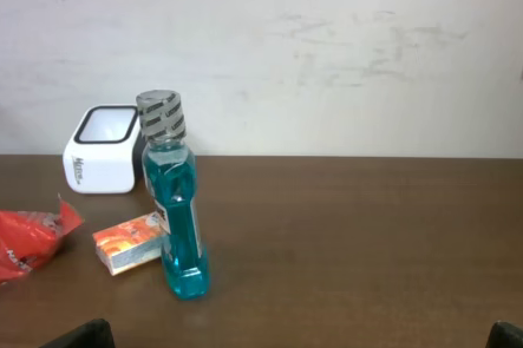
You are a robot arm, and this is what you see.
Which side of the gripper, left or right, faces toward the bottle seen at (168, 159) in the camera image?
Left.
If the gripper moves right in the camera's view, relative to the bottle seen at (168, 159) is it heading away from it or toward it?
Away from it.
